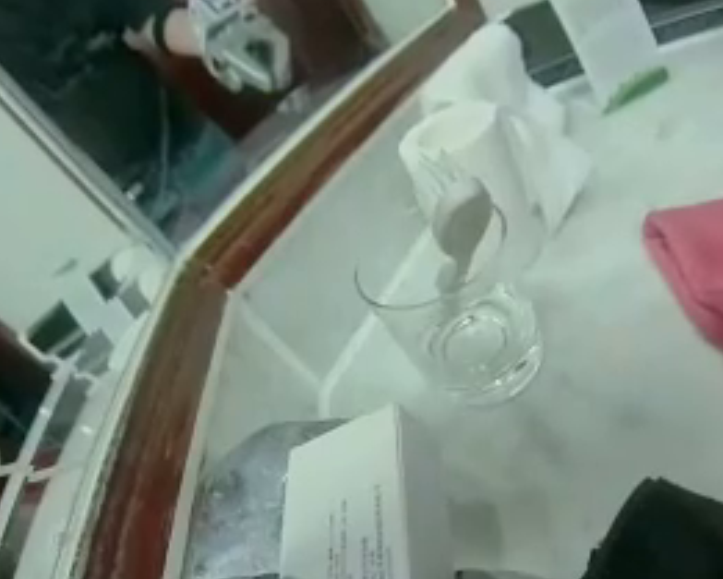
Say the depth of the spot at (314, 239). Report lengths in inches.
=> Approximately 11 inches
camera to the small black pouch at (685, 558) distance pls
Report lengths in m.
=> Approximately 0.09 metres
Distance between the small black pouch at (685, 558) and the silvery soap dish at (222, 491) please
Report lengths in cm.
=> Approximately 16 centimetres
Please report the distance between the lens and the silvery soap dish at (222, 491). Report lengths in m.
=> Approximately 0.15 metres
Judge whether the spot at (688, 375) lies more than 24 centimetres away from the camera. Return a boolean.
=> False
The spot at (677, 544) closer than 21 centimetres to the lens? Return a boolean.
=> True
